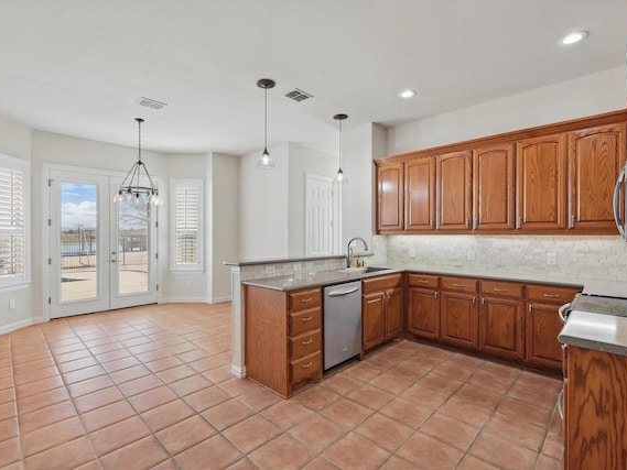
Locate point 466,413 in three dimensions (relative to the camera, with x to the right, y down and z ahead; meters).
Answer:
(1.13, 1.32, 2.48)

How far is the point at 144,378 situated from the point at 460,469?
2.67 m

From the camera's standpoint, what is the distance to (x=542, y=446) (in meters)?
2.11

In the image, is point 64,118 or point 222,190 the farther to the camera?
point 222,190

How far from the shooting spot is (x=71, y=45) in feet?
8.71

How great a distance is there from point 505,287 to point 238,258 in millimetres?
4842

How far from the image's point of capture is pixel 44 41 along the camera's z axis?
2.59 meters

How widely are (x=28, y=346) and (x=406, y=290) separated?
4.55 metres

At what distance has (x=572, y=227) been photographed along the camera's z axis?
3.16m

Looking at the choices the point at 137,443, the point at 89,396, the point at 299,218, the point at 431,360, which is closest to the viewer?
the point at 137,443

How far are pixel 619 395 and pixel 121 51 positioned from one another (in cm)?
385

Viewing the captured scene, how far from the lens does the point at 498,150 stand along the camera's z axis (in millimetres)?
3582

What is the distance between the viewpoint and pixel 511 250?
3786 mm

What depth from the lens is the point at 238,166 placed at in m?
6.70

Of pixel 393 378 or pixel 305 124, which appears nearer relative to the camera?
pixel 393 378

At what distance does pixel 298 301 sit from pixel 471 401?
1.58 metres

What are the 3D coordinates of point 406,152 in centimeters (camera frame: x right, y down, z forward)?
(124, -111, 448)

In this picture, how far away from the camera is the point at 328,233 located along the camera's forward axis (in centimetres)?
655

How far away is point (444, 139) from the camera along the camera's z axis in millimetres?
4232

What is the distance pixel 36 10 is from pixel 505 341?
4.72 m

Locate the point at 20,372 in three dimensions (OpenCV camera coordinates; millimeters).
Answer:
(-2827, 1326, 3143)

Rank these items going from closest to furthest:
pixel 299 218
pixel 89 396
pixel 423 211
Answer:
pixel 89 396 < pixel 423 211 < pixel 299 218

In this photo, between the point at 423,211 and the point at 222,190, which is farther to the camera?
the point at 222,190
